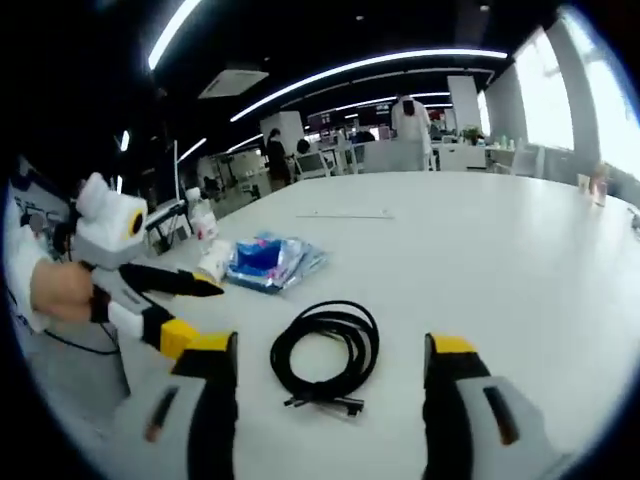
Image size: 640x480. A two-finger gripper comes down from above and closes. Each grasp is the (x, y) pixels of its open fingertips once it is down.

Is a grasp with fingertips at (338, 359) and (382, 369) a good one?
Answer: Yes

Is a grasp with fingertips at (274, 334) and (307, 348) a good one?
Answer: Yes

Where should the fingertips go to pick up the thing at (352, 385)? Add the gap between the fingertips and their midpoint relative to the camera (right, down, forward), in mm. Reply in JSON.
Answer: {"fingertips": [[333, 348], [384, 325]], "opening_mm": 57, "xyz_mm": [31, 94, 193]}

